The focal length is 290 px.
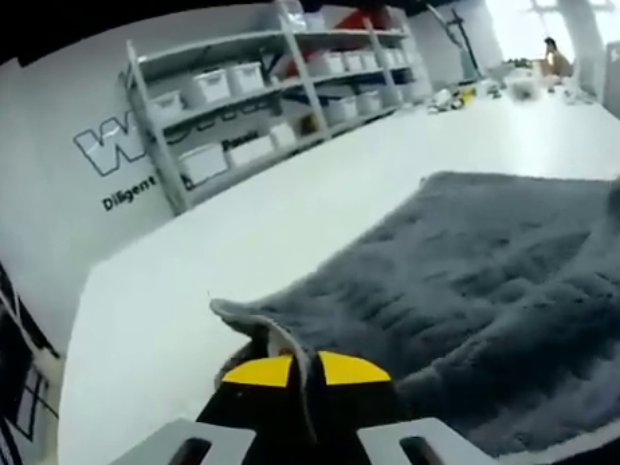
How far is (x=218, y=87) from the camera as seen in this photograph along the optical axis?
190.8 centimetres

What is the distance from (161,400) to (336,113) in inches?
129.12

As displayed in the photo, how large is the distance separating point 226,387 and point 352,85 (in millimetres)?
4246

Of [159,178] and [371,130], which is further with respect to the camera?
[159,178]

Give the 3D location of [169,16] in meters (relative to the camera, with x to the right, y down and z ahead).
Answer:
(-1.442, -2.255, 2.051)

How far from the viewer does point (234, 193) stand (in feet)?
2.909

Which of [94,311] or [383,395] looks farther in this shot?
[94,311]

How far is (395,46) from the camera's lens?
396.6 centimetres

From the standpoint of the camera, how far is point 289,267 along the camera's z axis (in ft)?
1.009

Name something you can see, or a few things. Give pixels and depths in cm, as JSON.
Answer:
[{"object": "grey towel", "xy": [510, 296], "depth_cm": 13.3}]

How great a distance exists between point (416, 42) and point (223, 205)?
5665mm

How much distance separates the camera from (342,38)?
2922 millimetres

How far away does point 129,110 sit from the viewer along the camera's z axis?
2.010 meters

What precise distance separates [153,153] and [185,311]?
240.4 centimetres

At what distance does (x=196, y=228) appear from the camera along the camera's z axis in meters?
0.640

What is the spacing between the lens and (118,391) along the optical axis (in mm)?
188

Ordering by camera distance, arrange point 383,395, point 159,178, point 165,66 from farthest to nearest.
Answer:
point 159,178
point 165,66
point 383,395

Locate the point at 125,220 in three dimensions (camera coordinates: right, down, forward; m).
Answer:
(-1.609, -0.101, 2.109)
